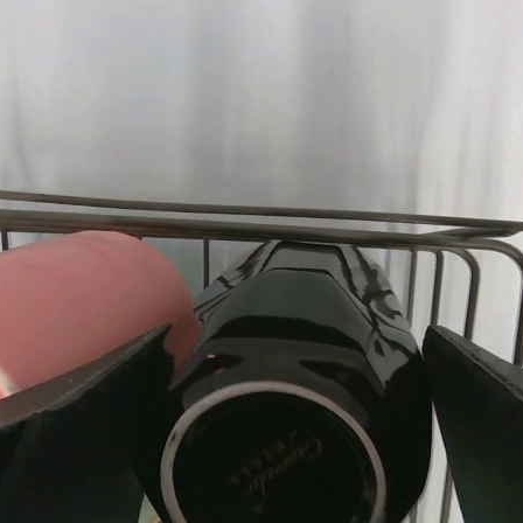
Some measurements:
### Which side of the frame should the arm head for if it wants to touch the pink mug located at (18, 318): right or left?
Left.

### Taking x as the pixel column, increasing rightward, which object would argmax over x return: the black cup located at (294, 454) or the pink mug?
The black cup.

